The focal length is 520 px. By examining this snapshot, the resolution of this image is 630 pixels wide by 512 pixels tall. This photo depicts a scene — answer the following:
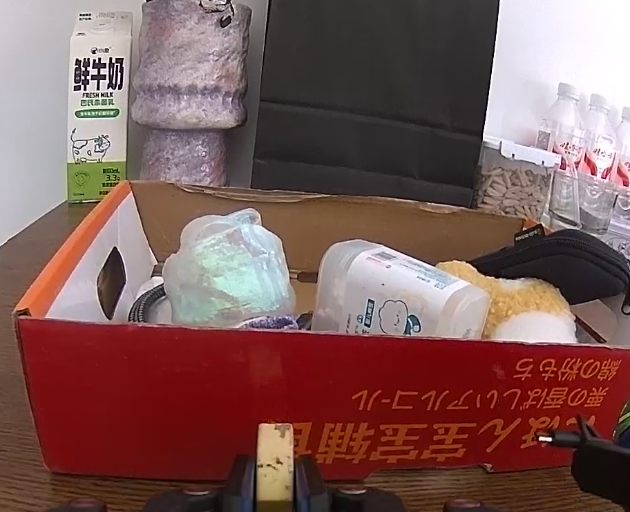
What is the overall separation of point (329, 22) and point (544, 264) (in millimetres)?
373

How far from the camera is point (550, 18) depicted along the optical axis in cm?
63.0

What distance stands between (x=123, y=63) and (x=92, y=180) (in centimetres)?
14.4

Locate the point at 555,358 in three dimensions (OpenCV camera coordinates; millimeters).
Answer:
(96, 37, 186)

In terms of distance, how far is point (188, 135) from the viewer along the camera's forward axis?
0.554m

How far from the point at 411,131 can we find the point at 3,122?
551 mm

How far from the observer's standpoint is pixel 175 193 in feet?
1.205

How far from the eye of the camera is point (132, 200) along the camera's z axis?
1.167ft

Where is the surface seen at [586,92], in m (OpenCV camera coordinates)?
(0.399, -0.255, 0.663)

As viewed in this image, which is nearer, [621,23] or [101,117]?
[101,117]

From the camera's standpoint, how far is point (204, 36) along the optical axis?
0.508 meters

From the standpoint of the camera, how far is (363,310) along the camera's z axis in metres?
0.258

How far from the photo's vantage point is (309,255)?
0.401m

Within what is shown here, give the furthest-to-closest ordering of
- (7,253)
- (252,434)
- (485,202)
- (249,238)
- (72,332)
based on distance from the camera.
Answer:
(485,202) → (7,253) → (249,238) → (252,434) → (72,332)

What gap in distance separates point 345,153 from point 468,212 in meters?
0.200

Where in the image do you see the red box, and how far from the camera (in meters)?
[349, 410], 0.178 meters

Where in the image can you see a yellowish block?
[275,472]

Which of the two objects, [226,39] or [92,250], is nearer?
[92,250]

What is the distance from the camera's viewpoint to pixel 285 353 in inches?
6.47
